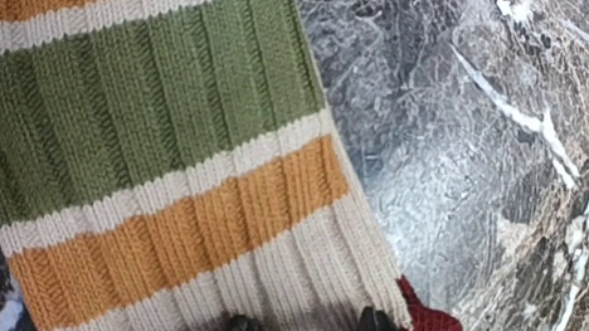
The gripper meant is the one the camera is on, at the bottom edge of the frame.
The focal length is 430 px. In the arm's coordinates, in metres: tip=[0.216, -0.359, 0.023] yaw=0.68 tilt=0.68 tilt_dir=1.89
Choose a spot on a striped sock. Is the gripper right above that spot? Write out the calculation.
Striped sock: at (173, 191)
Spot straight below the gripper: (309, 327)
Gap right in the image ≈ -0.030 m
Gap up in the image ≈ 0.032 m
Image right, in the arm's axes = (cos(yaw), sin(yaw)) = (cos(0.68), sin(0.68)) = (0.778, 0.629)
Image up, in the arm's axes = (-sin(yaw), cos(yaw)) = (-0.629, 0.778)
Move = gap right × image right + gap up × image up = -0.030 × (0.778, 0.629) + 0.032 × (-0.629, 0.778) = (-0.043, 0.006) m
Target = tip + move = (0.216, -0.359) + (-0.043, 0.006) = (0.173, -0.353) m
Distance to move = √((-0.043)² + 0.006²) = 0.043 m
Lined up (within 0.02 m)? 0.043 ≥ 0.02, so no
